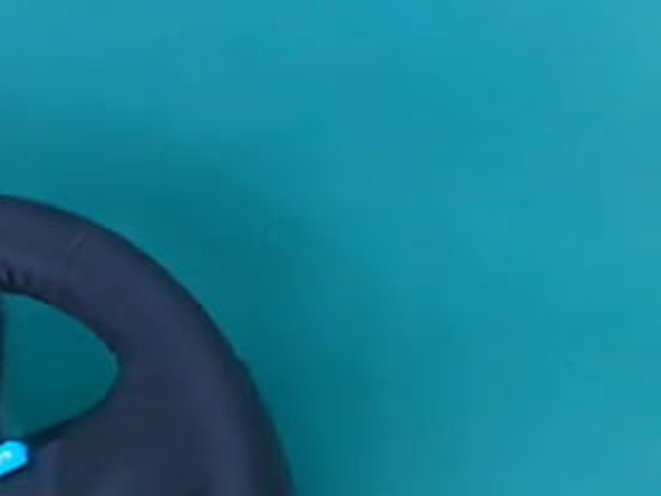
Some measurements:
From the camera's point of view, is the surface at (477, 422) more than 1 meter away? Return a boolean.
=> False
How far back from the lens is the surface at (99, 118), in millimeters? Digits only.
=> 456
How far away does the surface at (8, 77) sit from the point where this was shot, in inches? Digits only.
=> 17.9
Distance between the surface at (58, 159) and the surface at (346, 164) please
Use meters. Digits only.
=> 0.123
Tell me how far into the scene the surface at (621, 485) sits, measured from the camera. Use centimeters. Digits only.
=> 46.9
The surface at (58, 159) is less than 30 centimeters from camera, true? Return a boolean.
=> False
